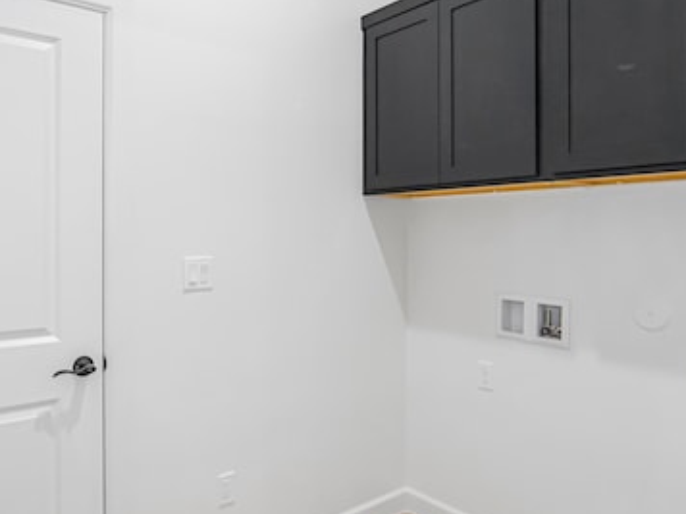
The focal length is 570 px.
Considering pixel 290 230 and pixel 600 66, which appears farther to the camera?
pixel 290 230

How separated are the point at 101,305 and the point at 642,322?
72.1 inches

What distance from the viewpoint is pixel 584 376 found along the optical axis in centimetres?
224

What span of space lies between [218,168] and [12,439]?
113cm

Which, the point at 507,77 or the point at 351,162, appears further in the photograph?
the point at 351,162

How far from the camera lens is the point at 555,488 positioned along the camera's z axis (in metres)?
2.34

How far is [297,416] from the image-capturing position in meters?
2.40

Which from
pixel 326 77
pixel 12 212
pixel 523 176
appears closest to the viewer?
pixel 12 212

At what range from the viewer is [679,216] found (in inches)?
78.6

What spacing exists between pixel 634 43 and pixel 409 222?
1.27m

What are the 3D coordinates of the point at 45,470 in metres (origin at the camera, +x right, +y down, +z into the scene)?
(-0.94, 0.67, 1.71)

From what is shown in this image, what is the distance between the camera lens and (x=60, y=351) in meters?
1.72

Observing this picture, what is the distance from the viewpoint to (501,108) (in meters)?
2.04

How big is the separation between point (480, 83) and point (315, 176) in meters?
0.74

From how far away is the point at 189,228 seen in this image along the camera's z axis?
2014mm

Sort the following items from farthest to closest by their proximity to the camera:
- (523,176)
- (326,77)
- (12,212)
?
1. (326,77)
2. (523,176)
3. (12,212)

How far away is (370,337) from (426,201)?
69cm

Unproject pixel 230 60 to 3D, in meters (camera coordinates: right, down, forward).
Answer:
(-0.43, -0.74, 2.10)

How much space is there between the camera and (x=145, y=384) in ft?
6.30

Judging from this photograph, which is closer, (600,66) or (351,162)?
(600,66)

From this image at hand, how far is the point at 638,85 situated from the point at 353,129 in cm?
115

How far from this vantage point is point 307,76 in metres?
2.36

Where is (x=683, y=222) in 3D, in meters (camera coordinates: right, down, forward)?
(1.09, -0.12, 1.99)
